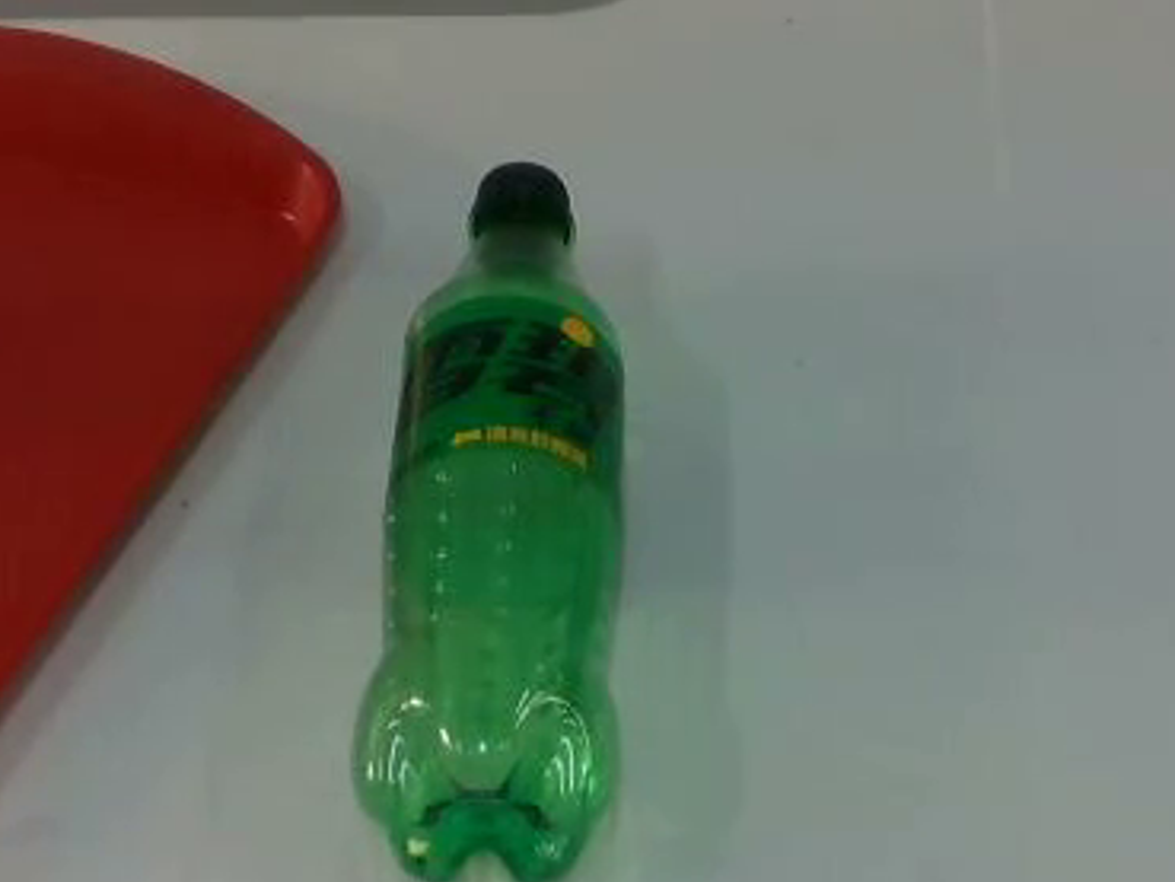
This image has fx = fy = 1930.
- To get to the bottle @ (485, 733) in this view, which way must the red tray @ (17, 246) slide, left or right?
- right
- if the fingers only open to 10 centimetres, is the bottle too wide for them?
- no
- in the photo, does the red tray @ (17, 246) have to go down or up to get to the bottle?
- down
